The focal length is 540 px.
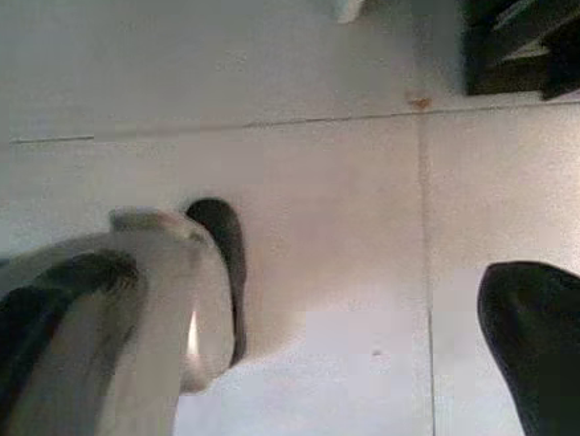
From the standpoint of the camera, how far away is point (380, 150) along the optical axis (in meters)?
0.598

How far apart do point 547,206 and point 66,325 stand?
61.6 cm

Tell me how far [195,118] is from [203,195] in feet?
0.277

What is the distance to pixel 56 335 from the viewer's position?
6.6 cm

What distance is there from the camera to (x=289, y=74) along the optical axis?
59.1 centimetres

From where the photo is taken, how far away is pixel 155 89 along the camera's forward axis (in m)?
0.590

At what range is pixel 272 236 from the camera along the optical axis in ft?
1.987

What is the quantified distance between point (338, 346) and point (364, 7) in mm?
370

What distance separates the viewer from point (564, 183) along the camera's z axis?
0.601 metres

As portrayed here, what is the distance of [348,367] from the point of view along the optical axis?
0.615 meters

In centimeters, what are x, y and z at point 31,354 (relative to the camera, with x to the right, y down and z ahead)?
(-3.1, 1.6, 6.2)

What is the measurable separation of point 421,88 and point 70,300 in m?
0.567

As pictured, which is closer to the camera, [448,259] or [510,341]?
[510,341]

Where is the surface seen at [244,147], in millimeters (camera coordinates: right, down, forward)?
(-51, -77, 597)

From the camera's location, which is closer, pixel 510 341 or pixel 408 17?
pixel 510 341

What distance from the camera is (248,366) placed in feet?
2.024

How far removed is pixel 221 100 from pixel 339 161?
0.145 meters

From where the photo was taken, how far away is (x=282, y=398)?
2.027 feet

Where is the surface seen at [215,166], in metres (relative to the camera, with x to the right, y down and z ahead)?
(-0.083, -0.057, 0.598)

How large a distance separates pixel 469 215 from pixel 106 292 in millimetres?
564

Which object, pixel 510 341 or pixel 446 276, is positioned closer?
pixel 510 341
